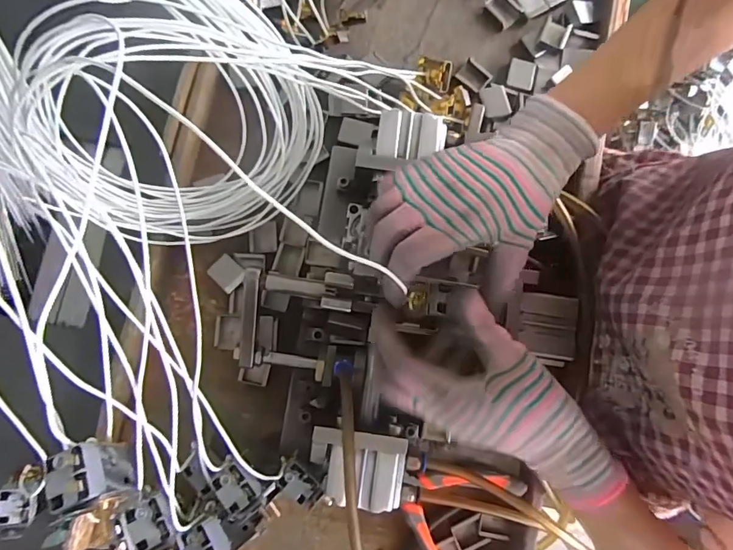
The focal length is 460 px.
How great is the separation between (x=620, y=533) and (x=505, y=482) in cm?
13.1

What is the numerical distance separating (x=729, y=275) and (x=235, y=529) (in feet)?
1.14

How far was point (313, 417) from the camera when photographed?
404mm

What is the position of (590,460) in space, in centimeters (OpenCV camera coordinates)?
(14.0, 11.6, 28.5)

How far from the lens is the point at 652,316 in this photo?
27.3 cm

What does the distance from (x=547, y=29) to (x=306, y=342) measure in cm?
40.3

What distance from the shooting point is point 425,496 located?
366 mm

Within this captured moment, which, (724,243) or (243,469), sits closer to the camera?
(724,243)

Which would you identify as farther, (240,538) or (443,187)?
(240,538)

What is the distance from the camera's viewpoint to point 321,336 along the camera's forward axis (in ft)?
1.37

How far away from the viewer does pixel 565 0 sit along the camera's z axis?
486mm

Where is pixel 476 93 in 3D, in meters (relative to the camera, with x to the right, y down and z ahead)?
(0.112, -0.184, 0.464)

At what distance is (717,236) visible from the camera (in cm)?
25.0

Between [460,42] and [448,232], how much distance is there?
0.992 ft

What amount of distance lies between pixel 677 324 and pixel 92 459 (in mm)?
334

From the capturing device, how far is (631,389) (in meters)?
0.30

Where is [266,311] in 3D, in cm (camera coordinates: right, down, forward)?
(-9.3, 3.4, 42.8)

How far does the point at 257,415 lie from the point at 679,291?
0.35 meters

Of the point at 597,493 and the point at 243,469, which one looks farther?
the point at 243,469

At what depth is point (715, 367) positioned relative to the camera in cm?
22.9

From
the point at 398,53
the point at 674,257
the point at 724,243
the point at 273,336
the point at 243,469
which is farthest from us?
the point at 398,53

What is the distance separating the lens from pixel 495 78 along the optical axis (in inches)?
18.64

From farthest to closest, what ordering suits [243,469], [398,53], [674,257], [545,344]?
1. [398,53]
2. [545,344]
3. [243,469]
4. [674,257]
